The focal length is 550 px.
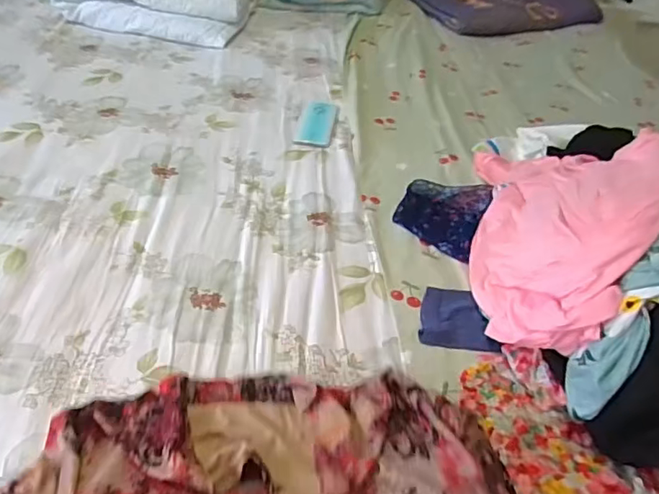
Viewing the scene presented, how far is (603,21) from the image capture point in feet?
6.066

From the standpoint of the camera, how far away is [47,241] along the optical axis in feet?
2.597

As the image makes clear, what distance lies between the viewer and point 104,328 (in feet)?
2.280

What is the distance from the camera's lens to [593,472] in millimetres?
624

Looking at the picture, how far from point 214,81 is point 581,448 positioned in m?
1.013

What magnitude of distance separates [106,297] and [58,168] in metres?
0.328

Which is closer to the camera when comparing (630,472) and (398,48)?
(630,472)

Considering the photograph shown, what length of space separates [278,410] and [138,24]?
1.133 metres

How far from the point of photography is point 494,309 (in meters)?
0.755

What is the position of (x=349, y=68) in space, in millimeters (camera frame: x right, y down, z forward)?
(47, -427, 1321)

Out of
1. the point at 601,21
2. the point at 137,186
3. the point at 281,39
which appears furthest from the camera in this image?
the point at 601,21

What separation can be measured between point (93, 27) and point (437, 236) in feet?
3.450

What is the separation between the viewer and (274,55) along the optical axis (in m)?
1.341

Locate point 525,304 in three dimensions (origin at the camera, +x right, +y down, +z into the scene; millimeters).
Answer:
(249, 74, 723)

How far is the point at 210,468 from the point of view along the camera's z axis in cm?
55.1

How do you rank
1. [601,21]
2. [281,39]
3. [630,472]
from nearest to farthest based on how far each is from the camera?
1. [630,472]
2. [281,39]
3. [601,21]

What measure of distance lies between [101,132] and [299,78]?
1.547ft

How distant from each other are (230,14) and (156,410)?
1.093 meters

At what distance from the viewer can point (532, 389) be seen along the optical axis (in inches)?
27.23

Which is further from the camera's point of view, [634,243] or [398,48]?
[398,48]

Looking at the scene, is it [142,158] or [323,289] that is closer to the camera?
[323,289]

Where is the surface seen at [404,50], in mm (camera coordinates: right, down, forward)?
(194, -515, 1454)

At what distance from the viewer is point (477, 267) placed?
826 mm
